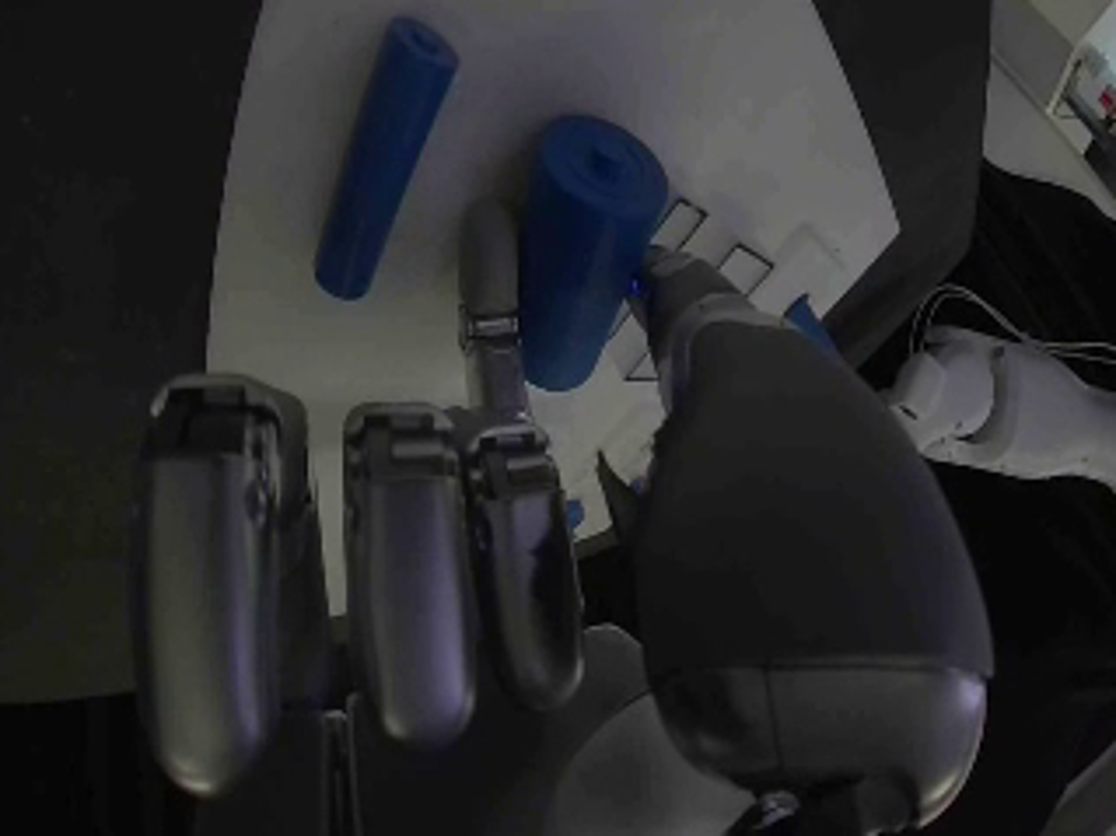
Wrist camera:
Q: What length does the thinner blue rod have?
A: Probably 5.0 centimeters.
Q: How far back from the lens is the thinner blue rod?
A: Roughly 8.0 centimeters from the viewpoint.
